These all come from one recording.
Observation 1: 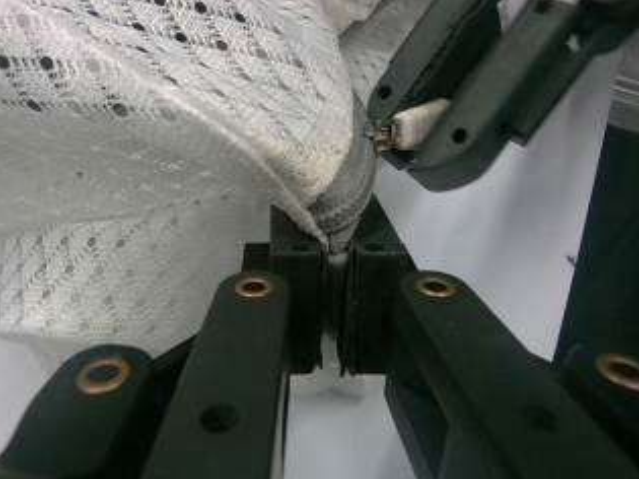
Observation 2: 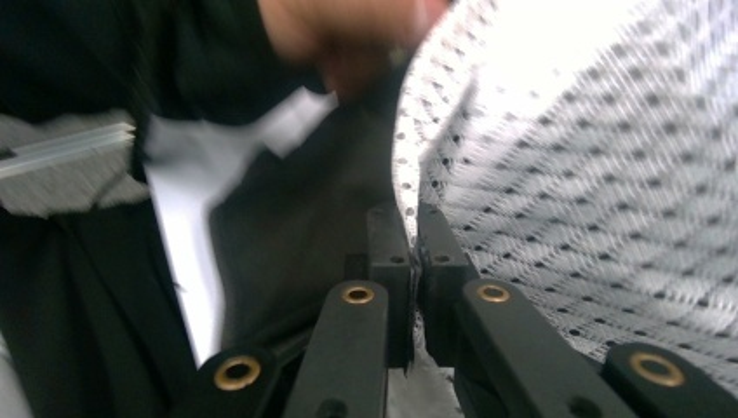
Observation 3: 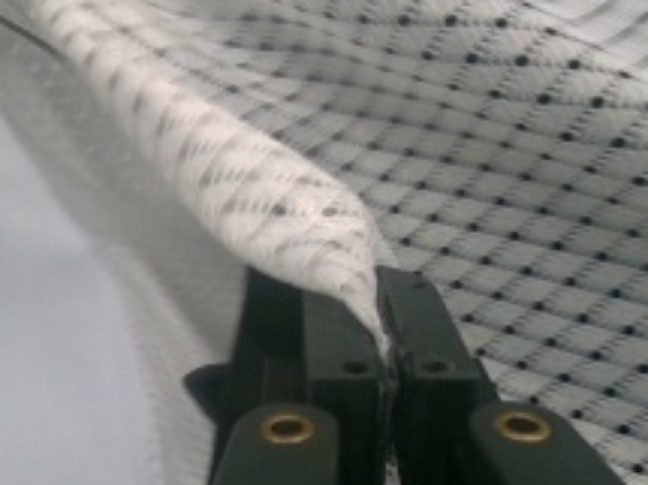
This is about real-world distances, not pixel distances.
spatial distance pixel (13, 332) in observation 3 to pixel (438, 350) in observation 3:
8in
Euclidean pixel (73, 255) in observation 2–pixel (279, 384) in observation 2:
12in
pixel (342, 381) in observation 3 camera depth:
3in
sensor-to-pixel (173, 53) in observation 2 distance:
7in
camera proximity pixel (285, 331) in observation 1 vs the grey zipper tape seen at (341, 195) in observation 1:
Pixel (285, 331) in observation 1
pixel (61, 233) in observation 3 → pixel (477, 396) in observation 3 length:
10in
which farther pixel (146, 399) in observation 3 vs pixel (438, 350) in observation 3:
Pixel (146, 399) in observation 3
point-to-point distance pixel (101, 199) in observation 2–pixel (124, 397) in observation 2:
39in
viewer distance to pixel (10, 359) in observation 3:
9in
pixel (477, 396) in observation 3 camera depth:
3in
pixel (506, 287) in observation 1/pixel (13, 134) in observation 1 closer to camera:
Pixel (13, 134) in observation 1
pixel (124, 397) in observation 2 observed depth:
10in
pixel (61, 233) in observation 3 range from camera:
11in
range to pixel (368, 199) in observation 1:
4in
